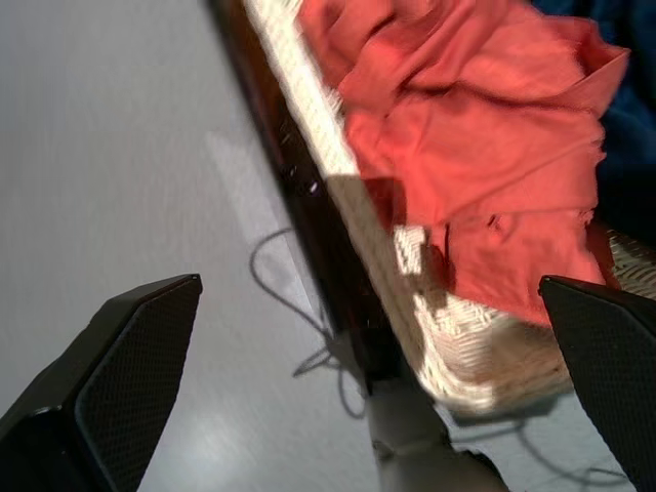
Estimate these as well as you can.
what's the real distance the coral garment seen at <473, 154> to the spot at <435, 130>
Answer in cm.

2.6 centimeters

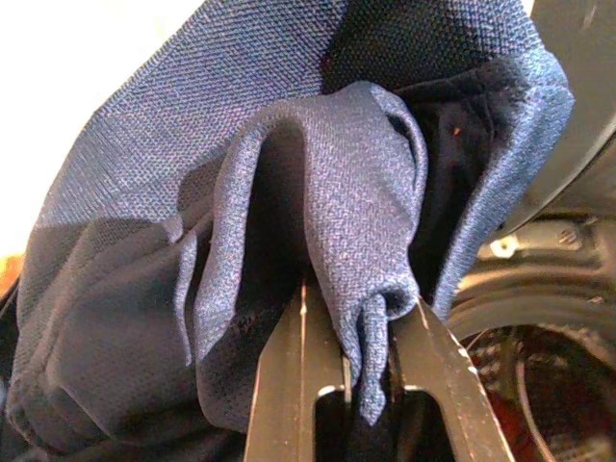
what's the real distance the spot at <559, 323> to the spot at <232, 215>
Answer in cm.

27.8 centimeters

